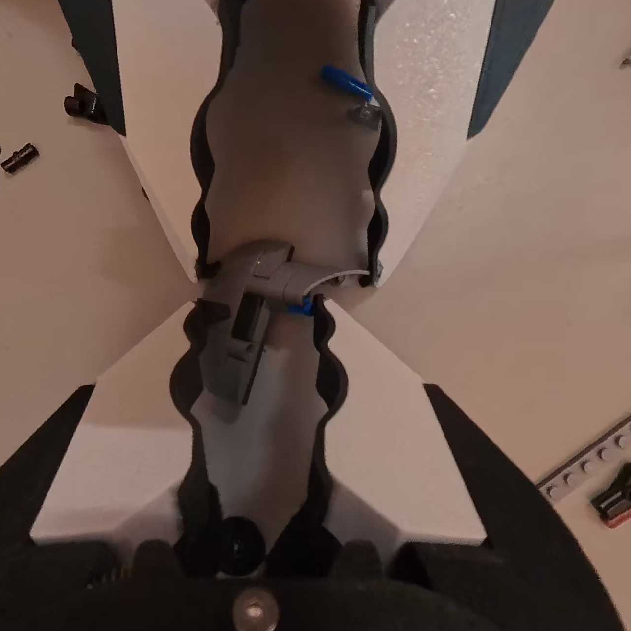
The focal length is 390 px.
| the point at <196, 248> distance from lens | 0.136 meters |
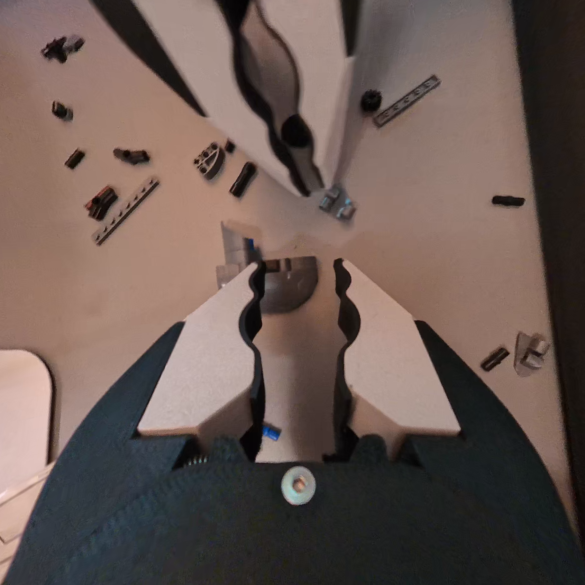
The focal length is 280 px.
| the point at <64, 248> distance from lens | 0.216 meters |
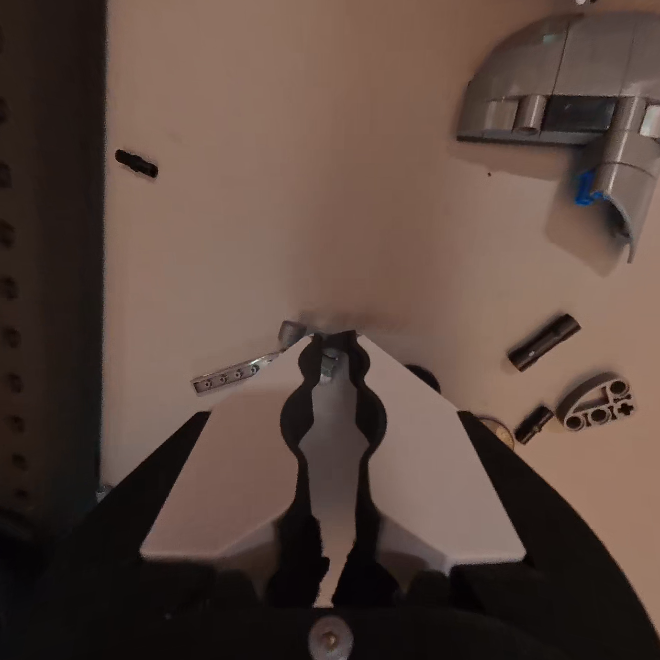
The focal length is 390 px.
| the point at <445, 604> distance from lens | 0.052 meters |
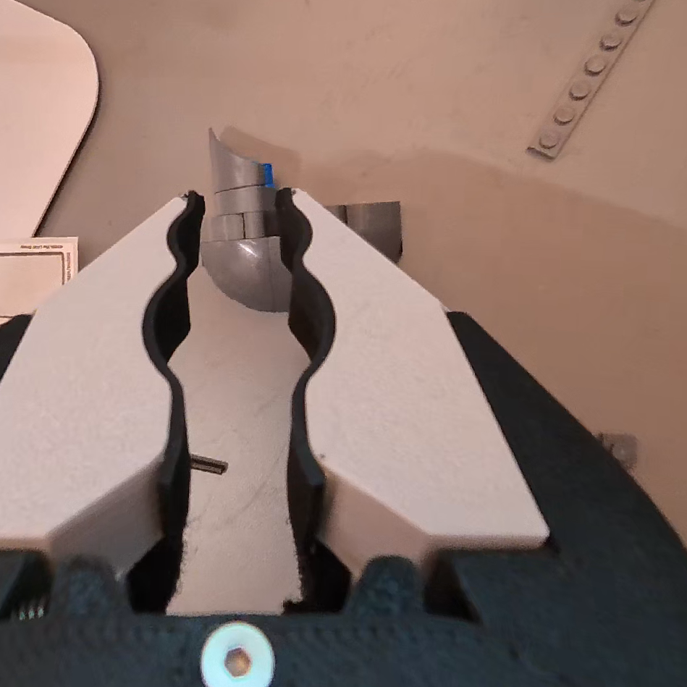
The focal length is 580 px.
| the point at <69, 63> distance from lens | 0.194 meters |
